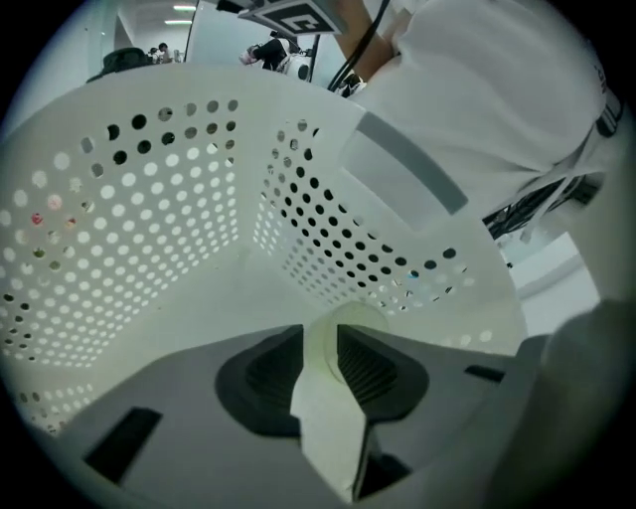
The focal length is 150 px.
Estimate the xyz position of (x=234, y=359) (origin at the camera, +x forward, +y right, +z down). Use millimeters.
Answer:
(53, -36, 47)

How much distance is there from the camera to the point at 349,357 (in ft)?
0.28

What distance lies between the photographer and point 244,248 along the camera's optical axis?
0.719 feet

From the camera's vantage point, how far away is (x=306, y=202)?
130mm

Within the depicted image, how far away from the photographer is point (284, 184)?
13.1 cm

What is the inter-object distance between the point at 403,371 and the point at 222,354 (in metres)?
0.08

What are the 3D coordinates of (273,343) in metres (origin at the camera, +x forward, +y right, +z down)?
(0.070, -0.022, 0.047)

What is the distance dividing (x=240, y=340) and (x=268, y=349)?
1.8 centimetres

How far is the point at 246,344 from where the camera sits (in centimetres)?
6.6

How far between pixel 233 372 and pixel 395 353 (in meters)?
0.07

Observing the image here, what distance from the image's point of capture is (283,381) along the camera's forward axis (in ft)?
0.24

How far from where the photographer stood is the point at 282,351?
0.07 meters

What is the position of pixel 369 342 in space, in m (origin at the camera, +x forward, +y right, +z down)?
(0.070, 0.027, 0.047)

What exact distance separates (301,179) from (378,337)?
0.419 ft

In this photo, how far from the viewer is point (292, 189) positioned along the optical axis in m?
0.13

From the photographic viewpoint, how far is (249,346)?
0.06 metres

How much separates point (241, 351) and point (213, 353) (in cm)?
1.4
